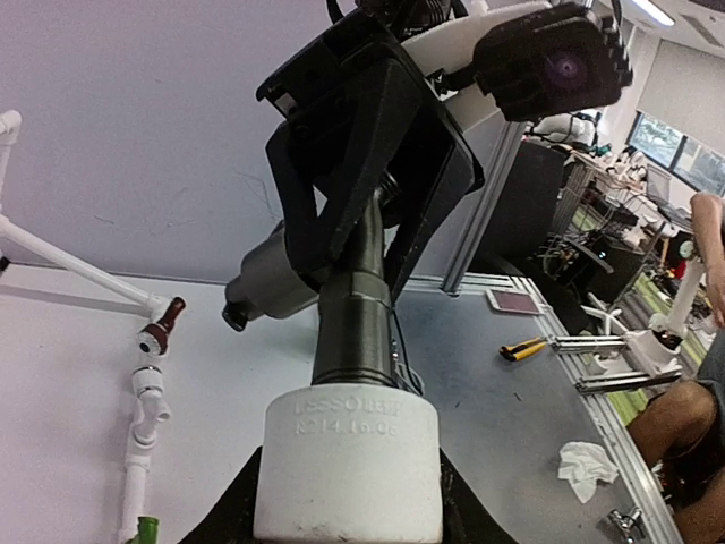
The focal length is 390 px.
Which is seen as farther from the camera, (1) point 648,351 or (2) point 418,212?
(1) point 648,351

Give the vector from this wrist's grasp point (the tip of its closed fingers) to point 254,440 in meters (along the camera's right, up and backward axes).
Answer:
(-0.139, -0.196, -0.402)

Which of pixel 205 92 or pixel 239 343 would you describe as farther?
pixel 239 343

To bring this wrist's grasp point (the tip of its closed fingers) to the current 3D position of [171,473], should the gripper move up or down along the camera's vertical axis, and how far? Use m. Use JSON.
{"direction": "down", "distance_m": 0.222}

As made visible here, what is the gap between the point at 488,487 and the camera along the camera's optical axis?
48.6 centimetres

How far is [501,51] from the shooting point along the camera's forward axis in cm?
11.1

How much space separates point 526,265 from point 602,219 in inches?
78.01

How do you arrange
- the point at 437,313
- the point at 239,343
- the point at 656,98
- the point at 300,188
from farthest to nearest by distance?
the point at 656,98 → the point at 437,313 → the point at 239,343 → the point at 300,188

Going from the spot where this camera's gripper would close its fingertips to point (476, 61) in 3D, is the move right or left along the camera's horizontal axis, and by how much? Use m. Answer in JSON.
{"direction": "right", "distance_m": 0.044}

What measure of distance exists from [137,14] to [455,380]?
32.41 inches

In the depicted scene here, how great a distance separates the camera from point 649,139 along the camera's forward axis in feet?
13.490

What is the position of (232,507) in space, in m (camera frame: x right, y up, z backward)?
(-0.024, -0.049, -0.065)

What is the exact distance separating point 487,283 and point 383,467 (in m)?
0.937

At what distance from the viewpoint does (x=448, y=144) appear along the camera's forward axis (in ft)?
0.481

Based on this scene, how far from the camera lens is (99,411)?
456 millimetres

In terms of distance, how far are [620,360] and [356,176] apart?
3.227 ft

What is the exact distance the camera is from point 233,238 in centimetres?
72.3

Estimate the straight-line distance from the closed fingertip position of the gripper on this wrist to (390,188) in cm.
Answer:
10.0

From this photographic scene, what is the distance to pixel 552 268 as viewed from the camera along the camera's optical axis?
2.471 meters

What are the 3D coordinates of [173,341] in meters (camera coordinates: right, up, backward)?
(-0.304, -0.130, -0.602)

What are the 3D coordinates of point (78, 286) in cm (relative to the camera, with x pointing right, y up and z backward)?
(-54.7, -4.2, -63.7)

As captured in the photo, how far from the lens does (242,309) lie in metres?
0.141

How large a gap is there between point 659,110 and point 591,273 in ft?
12.135

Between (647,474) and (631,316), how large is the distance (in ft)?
8.575

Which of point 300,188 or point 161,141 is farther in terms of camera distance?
point 161,141

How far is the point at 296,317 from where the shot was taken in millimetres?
717

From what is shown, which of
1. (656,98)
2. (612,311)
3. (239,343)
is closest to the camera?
(239,343)
